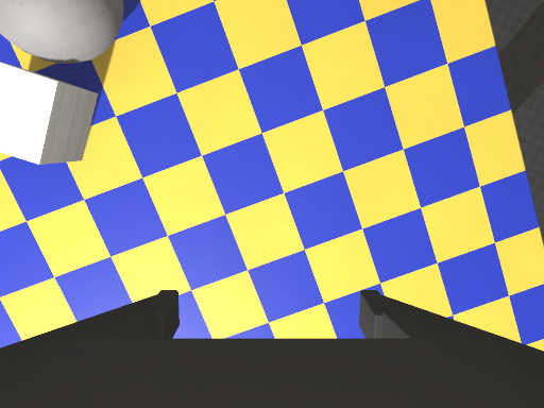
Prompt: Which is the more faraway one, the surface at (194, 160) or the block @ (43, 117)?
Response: the surface at (194, 160)

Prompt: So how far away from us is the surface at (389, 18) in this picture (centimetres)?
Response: 22.0 cm

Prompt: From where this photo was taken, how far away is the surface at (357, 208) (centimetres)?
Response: 24.0 cm

